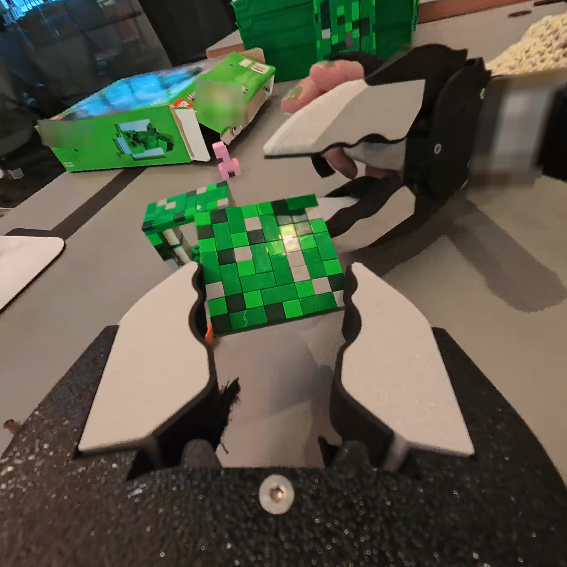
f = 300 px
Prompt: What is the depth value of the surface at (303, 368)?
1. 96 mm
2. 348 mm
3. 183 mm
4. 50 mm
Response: 3. 183 mm

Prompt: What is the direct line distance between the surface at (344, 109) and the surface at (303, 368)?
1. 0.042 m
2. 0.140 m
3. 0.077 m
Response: 2. 0.140 m

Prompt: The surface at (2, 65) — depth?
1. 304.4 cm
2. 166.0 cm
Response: 1. 304.4 cm

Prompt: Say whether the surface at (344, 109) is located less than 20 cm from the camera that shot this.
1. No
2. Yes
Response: 2. Yes

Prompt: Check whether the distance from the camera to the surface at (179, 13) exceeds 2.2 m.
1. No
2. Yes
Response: 1. No

